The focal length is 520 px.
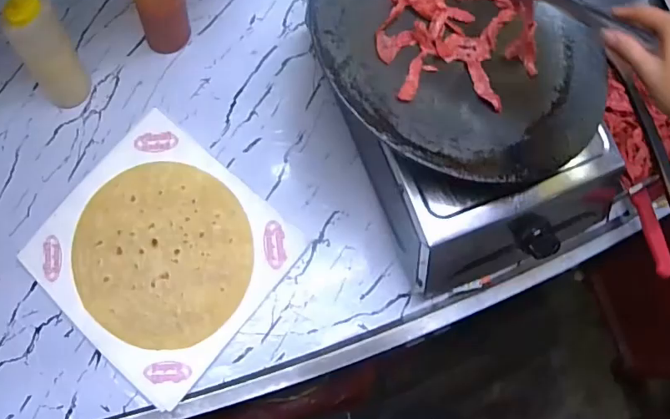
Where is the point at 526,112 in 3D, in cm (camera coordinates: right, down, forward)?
(19.4, -9.8, 49.1)

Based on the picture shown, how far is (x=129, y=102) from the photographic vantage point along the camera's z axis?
591 millimetres

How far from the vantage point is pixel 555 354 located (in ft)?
5.342

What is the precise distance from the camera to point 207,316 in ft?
1.758

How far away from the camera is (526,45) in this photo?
50.6 cm

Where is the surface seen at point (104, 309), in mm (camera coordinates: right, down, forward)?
(-254, 112, 519)

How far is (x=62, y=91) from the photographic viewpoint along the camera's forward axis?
52.6 centimetres

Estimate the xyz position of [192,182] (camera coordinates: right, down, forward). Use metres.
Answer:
(-0.162, -0.029, 0.568)

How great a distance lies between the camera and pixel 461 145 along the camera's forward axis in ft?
1.518

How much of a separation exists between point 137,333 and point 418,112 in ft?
1.227

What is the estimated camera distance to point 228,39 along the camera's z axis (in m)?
0.628

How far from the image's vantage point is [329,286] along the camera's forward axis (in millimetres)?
569

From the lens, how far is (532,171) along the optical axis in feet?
1.558
